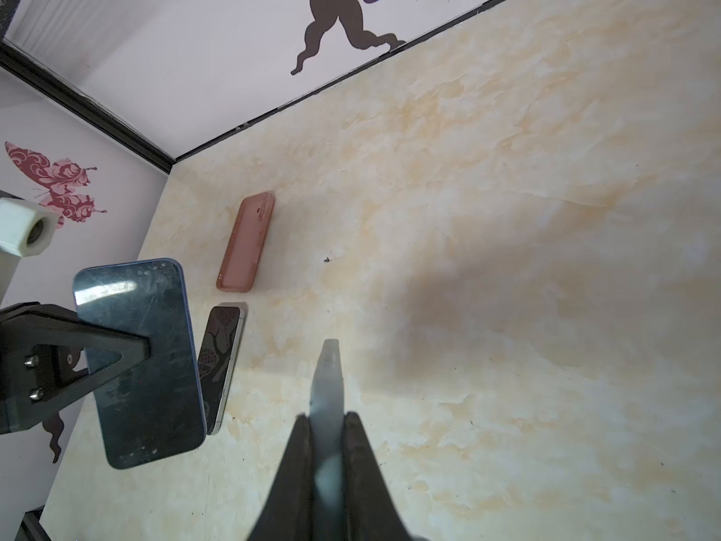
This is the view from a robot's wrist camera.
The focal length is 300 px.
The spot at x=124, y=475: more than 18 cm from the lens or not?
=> yes
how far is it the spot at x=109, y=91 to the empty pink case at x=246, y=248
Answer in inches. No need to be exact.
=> It comes to 20 in.
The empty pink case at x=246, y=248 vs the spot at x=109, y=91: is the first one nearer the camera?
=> yes
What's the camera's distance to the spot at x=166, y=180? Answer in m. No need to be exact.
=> Estimated at 0.76 m.
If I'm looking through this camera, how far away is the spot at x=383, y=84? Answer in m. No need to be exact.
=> Approximately 0.42 m.
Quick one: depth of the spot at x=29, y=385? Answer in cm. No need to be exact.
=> Depth: 17 cm.
